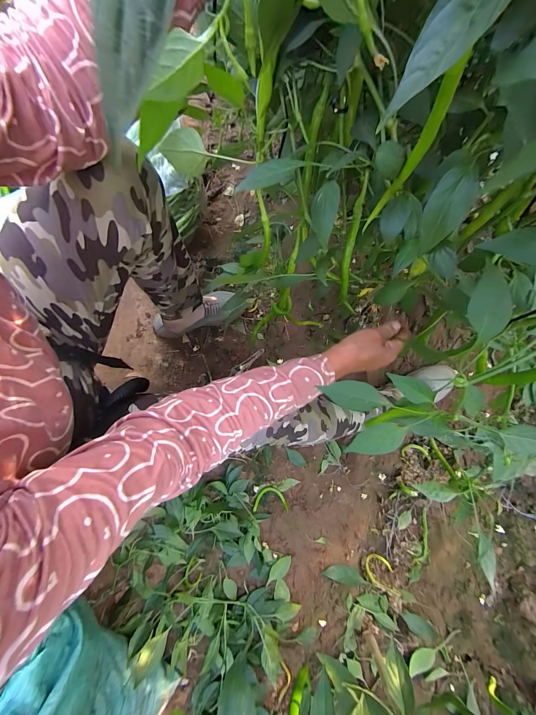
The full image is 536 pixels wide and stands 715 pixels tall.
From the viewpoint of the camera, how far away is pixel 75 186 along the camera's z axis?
299 millimetres

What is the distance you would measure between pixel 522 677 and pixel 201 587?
689 millimetres

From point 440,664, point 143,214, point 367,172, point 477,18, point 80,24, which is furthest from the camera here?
point 440,664

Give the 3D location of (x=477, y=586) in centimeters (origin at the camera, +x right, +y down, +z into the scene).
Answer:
(46.0, 50.1, 62.3)

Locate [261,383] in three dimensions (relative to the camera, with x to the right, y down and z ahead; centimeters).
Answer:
(-0.8, 3.2, 34.1)

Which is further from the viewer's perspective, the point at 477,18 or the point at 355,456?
the point at 355,456

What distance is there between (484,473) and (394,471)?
201 millimetres

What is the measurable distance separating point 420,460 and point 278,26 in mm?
777

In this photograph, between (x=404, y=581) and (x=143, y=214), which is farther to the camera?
(x=404, y=581)

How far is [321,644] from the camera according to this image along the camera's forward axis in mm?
633

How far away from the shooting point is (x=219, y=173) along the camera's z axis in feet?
2.80

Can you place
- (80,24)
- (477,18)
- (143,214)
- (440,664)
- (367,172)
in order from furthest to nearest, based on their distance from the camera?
(440,664)
(143,214)
(367,172)
(80,24)
(477,18)

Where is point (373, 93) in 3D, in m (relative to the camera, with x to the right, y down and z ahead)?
(0.091, -0.229, 0.246)

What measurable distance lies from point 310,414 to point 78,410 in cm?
32.7

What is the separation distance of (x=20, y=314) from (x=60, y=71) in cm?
20.4

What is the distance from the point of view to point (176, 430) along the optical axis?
28.1 centimetres

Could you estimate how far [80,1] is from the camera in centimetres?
21.2

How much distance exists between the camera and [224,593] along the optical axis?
2.073ft

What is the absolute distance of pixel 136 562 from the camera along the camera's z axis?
613mm

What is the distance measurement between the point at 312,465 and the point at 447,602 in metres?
0.40

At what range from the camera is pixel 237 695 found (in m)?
0.32

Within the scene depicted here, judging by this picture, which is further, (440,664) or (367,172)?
(440,664)

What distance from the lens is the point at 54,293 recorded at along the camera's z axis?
1.188 feet
